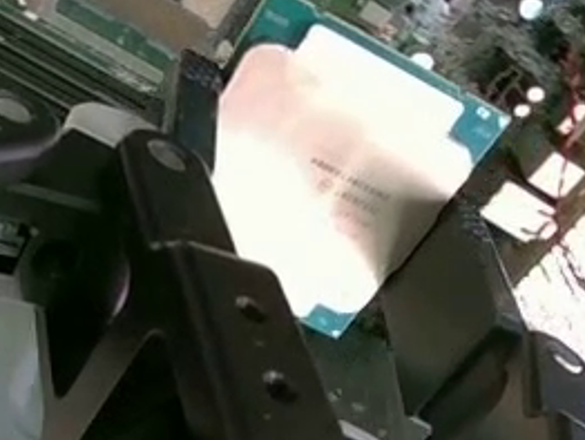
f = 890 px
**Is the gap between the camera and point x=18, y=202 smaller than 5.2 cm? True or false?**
false

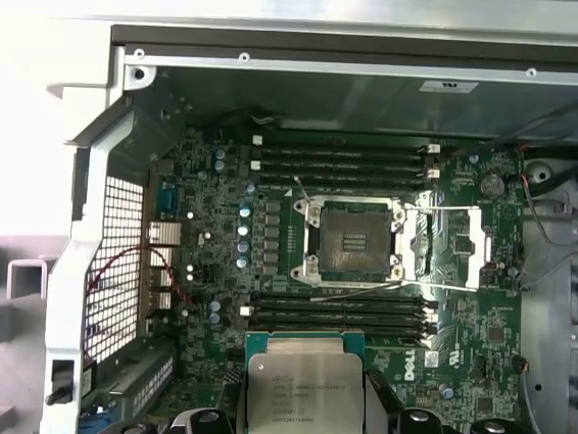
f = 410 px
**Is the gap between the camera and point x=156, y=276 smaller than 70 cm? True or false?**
true

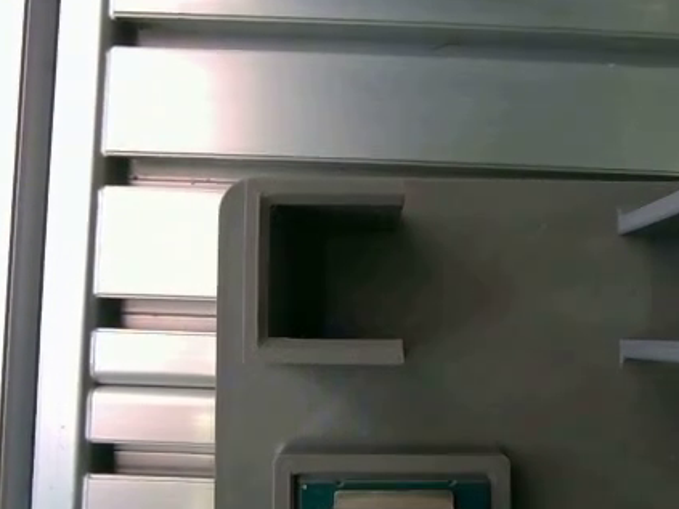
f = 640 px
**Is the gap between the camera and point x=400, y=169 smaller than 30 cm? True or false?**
true

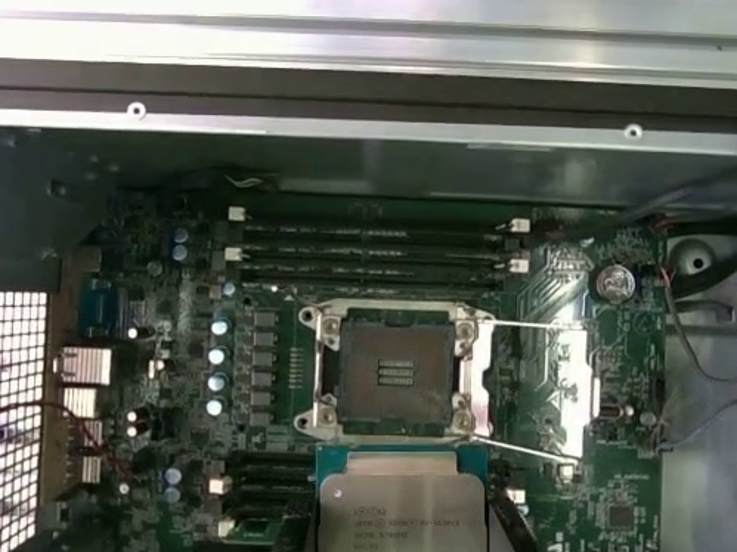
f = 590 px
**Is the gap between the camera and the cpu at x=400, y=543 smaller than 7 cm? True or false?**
false

